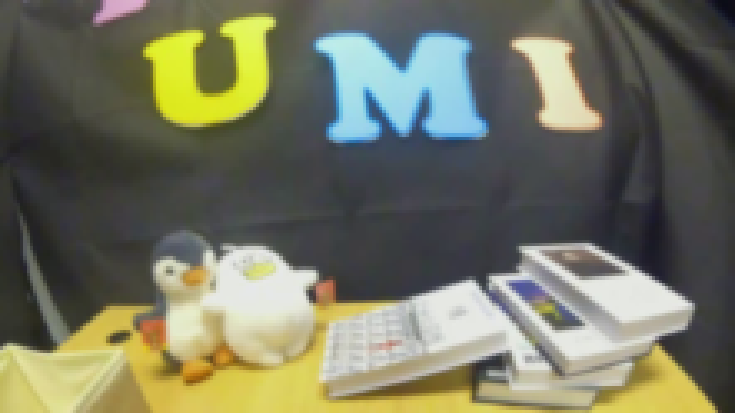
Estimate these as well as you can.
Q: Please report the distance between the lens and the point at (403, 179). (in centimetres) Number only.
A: 81.2
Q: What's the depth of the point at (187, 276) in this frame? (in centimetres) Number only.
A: 46.3
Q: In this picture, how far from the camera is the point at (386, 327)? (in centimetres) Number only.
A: 50.0
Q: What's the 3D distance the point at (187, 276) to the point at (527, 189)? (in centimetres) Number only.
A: 72.8
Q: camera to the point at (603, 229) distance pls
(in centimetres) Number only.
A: 81.4
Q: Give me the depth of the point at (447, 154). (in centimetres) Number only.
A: 80.7
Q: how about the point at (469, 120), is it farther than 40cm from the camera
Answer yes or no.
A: yes
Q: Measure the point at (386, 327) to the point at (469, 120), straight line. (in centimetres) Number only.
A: 55.4
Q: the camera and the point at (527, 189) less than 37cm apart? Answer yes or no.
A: no
